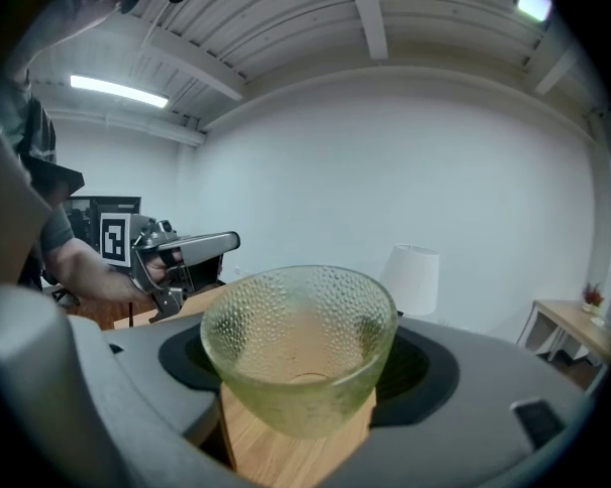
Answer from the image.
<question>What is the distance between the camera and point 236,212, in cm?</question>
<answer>164.6 centimetres</answer>
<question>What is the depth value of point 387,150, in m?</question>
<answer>0.889 metres</answer>
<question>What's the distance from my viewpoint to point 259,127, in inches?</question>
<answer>53.4 inches</answer>
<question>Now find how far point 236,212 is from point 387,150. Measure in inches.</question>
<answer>62.4 inches</answer>
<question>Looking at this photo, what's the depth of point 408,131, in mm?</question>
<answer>787 millimetres</answer>
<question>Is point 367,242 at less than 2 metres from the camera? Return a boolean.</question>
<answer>True</answer>
